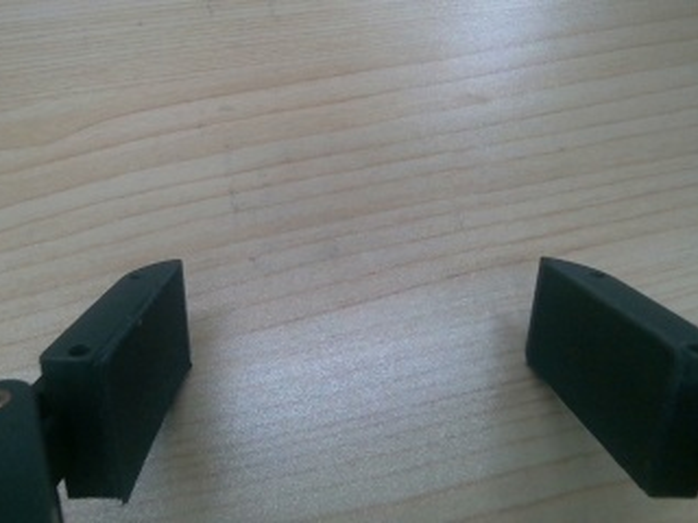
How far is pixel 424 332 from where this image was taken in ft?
0.373

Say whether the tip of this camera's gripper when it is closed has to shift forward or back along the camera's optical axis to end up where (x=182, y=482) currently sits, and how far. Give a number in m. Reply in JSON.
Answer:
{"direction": "back", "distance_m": 0.020}

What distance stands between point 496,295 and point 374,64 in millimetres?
85

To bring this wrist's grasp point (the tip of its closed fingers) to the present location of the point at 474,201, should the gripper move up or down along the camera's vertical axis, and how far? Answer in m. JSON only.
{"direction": "up", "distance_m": 0.024}

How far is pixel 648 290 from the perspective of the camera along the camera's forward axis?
0.124 metres

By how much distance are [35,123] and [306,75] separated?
0.276 ft

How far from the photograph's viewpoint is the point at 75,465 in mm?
62

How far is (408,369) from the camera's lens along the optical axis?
0.109 metres

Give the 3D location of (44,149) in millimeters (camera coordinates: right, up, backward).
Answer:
(-89, 33, -130)

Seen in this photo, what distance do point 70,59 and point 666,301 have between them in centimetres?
18.7

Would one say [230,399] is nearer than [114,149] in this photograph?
Yes

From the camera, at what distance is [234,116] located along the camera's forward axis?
0.141 meters

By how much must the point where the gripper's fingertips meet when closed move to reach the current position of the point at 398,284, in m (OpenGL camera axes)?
(0.012, 0.002, -0.005)

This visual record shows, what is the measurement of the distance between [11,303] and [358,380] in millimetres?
86

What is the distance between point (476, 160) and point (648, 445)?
0.088 m

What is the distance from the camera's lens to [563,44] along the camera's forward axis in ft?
0.540

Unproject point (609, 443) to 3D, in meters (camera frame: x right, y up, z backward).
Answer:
(0.041, -0.029, -0.078)

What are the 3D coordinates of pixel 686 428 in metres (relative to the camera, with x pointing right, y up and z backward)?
(0.045, -0.023, -0.068)

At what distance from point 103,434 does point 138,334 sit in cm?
1.5

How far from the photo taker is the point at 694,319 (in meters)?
0.121

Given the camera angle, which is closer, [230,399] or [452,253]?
[230,399]

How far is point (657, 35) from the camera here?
0.169 m

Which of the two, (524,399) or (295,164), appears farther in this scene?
(295,164)

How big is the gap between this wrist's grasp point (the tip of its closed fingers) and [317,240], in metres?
0.018

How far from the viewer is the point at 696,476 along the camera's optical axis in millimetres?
70
